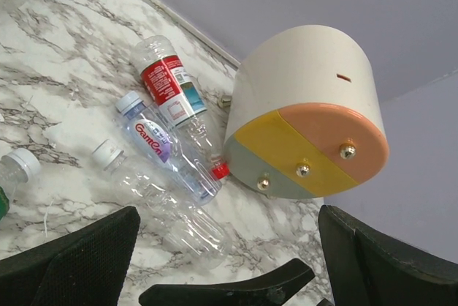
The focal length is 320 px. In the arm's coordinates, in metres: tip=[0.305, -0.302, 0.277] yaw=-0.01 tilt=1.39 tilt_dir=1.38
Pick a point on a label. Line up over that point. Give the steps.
Label: at (166, 77)
Spot straight below the gripper: (50, 271)
Gap right in the picture ≈ 0.073 m
Gap up in the picture ≈ 0.263 m
Picture right, in the arm's axes = (cos(yaw), sin(yaw)) = (cos(-0.01), sin(-0.01)) = (1.000, -0.010)
Picture up, in the arm's axes = (-sin(yaw), cos(yaw)) = (0.010, 1.000)
Move = gap right × picture right + gap up × picture up = 0.073 × (1.000, -0.010) + 0.263 × (0.010, 1.000) = (0.076, 0.262) m
New position = tip + move = (0.305, -0.302) + (0.076, 0.262) = (0.381, -0.040) m
Length of the move = √(0.076² + 0.262²) = 0.273 m
Lined up before moving (within 0.02 m)? 0.273 ≥ 0.02, so no
